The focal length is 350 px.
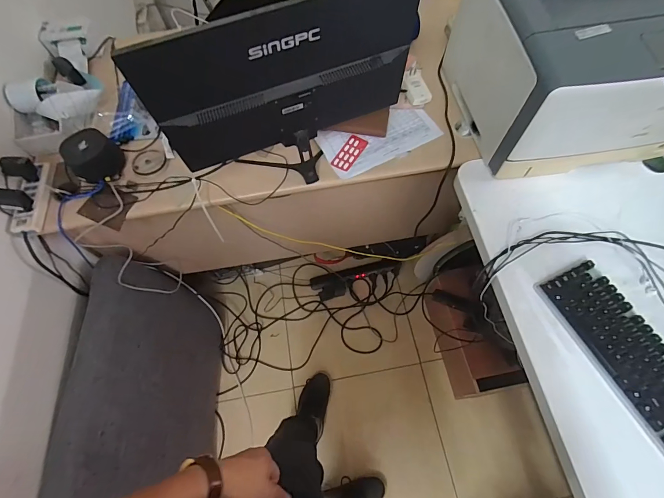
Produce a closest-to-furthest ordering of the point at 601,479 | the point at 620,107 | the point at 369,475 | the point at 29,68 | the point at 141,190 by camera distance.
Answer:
the point at 601,479 → the point at 620,107 → the point at 141,190 → the point at 29,68 → the point at 369,475

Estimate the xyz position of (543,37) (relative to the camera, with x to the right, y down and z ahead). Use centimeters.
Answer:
(37.3, -37.3, 60.8)

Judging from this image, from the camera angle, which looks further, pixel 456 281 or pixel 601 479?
pixel 456 281

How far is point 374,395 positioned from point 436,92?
3.512 feet

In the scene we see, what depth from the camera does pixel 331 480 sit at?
3.925 feet

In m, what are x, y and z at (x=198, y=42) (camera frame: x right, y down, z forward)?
(-0.202, -0.312, 0.521)

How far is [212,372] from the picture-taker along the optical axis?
1.311 meters

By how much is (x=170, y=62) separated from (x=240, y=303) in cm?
108.6

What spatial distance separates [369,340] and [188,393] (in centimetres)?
69.1

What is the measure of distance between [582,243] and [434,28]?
0.736 meters

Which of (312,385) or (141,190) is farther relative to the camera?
(312,385)

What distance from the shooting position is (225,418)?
50.79 inches

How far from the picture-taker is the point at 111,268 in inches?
38.03

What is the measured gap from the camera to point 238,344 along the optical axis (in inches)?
55.04

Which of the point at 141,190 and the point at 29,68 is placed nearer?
the point at 141,190

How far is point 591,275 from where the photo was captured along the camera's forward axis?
2.207 ft

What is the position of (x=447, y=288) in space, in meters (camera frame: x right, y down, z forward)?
(0.399, 0.138, 1.197)

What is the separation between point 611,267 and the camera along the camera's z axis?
2.330 ft

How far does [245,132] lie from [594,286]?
2.520 ft

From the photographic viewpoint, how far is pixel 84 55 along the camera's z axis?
102.9cm

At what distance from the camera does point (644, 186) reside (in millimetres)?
781

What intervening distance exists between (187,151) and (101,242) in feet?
1.622

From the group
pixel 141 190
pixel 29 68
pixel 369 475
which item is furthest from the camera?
pixel 369 475
